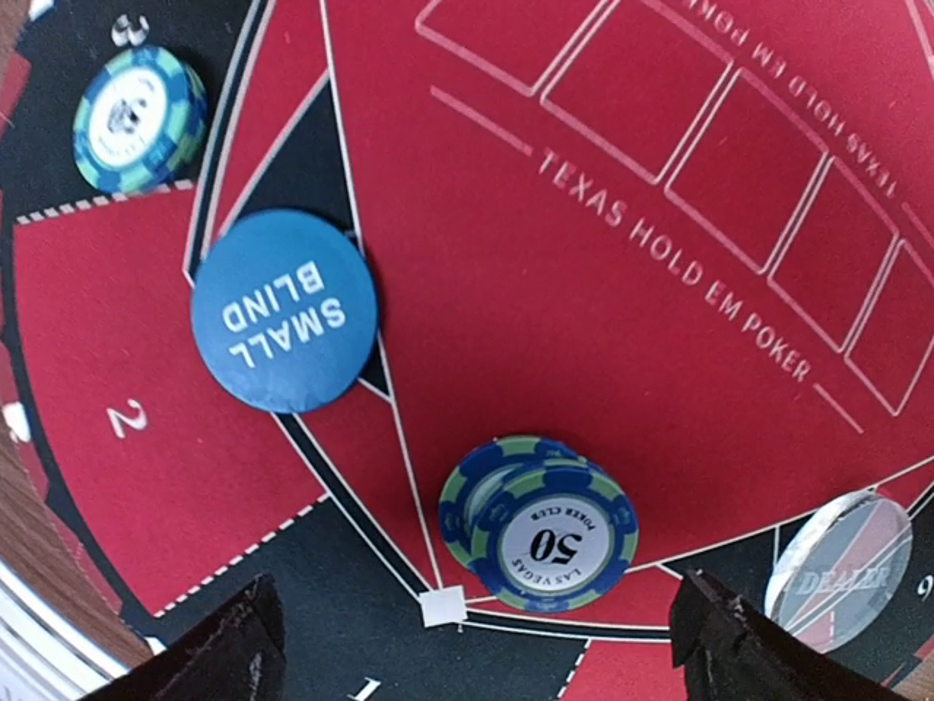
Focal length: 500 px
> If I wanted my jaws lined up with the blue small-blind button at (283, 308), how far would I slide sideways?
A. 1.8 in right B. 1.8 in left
B.
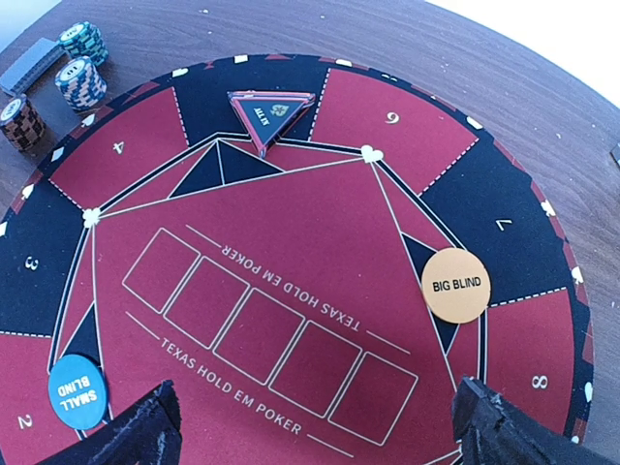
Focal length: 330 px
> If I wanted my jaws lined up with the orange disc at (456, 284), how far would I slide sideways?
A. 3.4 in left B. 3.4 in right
B.
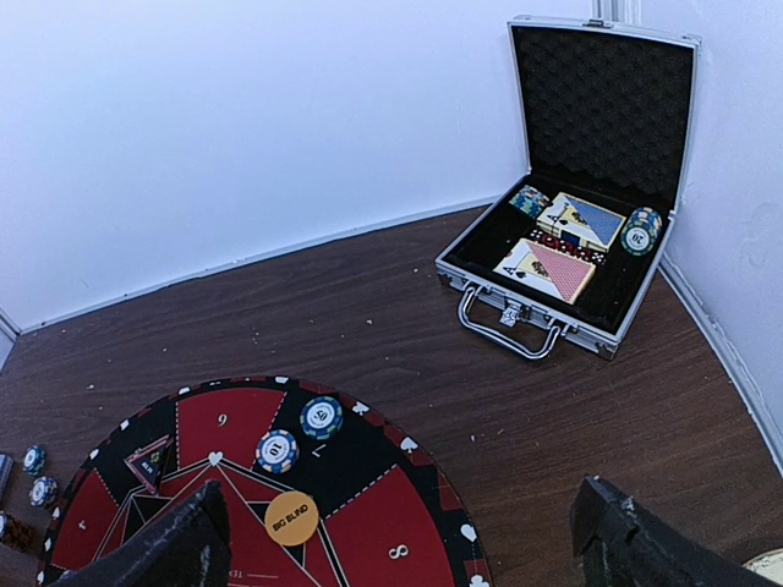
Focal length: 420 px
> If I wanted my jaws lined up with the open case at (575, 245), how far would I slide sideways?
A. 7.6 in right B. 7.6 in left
A.
